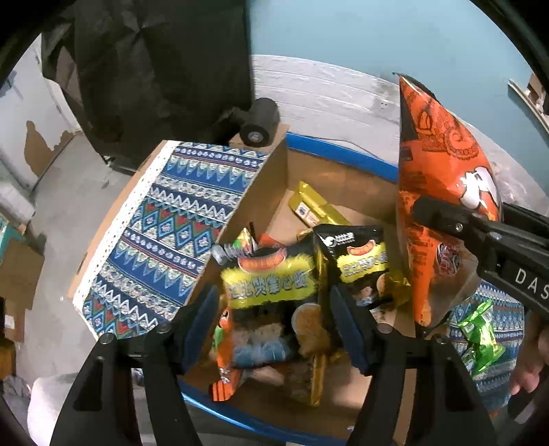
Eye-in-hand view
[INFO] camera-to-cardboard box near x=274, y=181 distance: 27.2 cm
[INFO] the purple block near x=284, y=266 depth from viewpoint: not in frame
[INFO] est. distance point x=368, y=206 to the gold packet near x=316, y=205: 9.2 cm
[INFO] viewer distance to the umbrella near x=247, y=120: no umbrella in this image
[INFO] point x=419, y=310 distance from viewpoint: 10.4 cm
